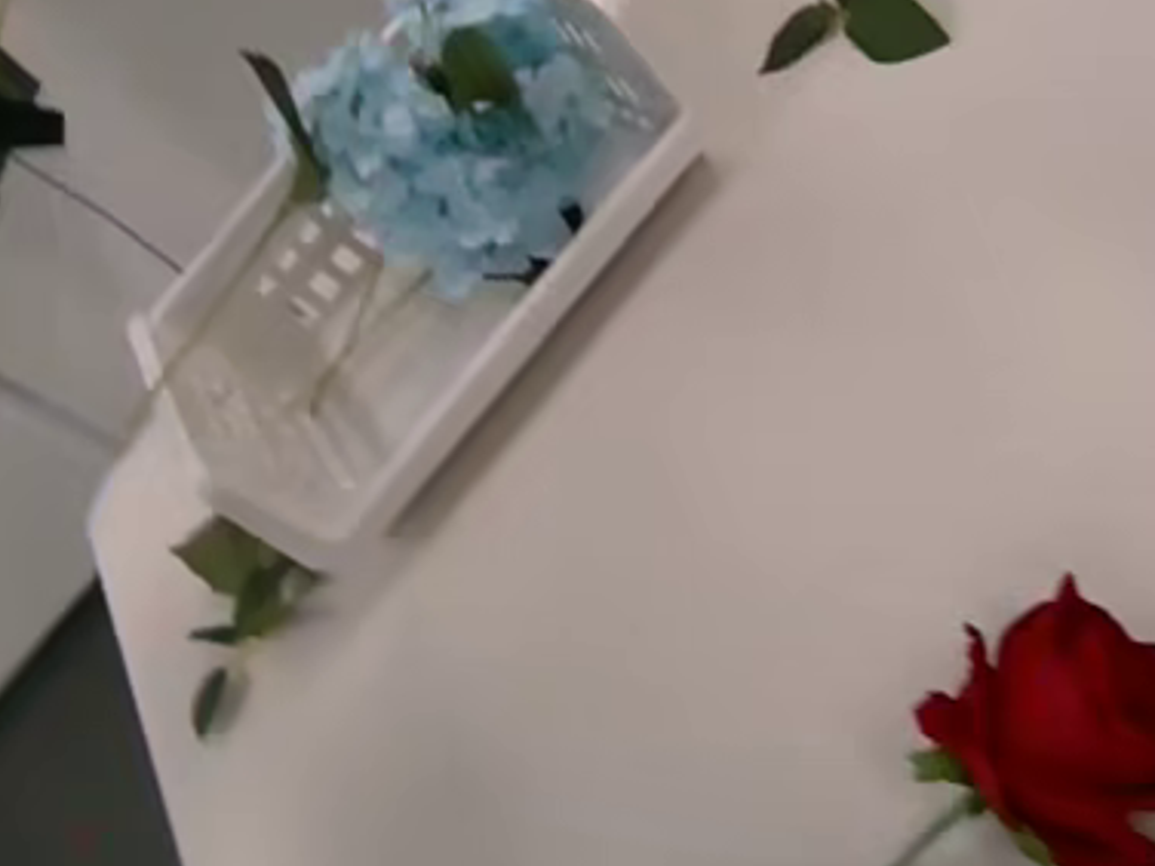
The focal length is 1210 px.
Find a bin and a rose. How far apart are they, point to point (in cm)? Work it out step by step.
Bin: at (271, 434), depth ≈ 79.9 cm
Rose: at (1076, 738), depth ≈ 36.1 cm
Gap across the image ≈ 39.6 cm
Depth gap = 79.9 - 36.1 = 43.8 cm
Straight-line distance = √(gap across the image² + depth gap²) = √(39.6² + 43.8²) = 59.0 cm
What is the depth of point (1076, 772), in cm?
36.1
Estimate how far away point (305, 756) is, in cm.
66.6
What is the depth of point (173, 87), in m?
2.075
